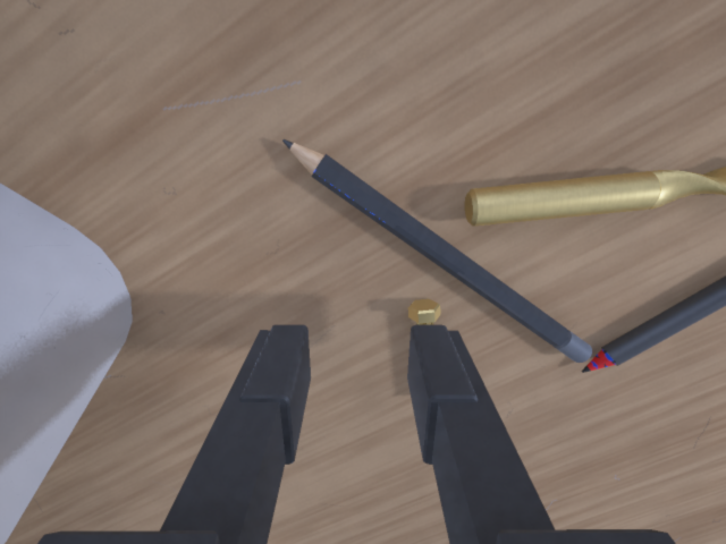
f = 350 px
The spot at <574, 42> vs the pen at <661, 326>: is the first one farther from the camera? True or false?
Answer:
false
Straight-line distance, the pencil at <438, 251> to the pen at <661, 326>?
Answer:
8.2 cm
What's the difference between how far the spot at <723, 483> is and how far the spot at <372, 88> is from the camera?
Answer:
5.8 cm
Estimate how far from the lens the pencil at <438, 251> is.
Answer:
10.6 cm
